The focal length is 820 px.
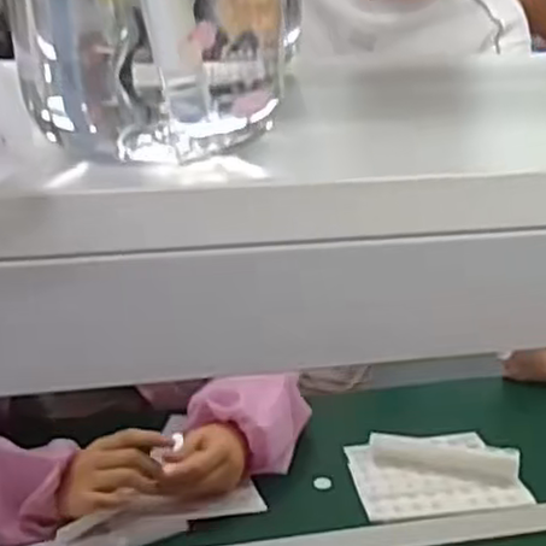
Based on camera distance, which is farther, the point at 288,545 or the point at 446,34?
the point at 446,34

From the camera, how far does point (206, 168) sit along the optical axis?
0.857 feet

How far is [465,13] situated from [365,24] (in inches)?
5.19

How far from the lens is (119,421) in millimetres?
1037

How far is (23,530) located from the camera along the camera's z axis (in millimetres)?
781

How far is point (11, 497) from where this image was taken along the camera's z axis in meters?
0.77

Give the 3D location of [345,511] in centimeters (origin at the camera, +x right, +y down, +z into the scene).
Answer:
(7.4, 24.6, 82.0)

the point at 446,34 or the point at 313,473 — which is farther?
the point at 446,34

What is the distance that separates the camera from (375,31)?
1.12 metres

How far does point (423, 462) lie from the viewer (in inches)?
34.49

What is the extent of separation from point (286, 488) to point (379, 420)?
19.9 cm

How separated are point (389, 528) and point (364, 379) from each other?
0.54m

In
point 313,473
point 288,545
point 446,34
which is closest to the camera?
point 288,545

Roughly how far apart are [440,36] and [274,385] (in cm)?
52.7

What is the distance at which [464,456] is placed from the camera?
2.821ft

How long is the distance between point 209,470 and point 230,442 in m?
0.04

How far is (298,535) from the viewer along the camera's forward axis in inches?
31.37

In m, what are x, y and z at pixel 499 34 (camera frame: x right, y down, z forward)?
(0.296, -0.307, 1.089)

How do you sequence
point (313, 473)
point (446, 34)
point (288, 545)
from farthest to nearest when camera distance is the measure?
point (446, 34) > point (313, 473) > point (288, 545)

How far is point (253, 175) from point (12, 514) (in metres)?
0.62

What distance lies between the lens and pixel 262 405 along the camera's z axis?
2.884 feet

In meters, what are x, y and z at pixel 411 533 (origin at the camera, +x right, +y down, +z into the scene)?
(0.137, 0.258, 0.787)
